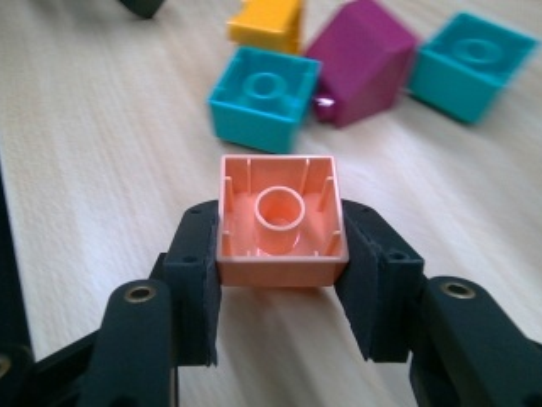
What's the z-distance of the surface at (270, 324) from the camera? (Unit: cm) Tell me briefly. Approximately 11.0 cm.
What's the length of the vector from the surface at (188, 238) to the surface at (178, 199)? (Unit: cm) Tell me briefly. Around 5.6 cm, point to point.
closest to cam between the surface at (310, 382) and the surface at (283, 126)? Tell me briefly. Closer: the surface at (310, 382)
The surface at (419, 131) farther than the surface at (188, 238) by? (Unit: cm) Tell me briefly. by 6.9 cm
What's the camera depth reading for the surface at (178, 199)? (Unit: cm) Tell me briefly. Its depth is about 13.2 cm.
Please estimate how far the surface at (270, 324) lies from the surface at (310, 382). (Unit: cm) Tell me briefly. About 1.9 cm, straight-line.
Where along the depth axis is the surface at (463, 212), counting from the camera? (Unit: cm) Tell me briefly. 12.9 cm or so.
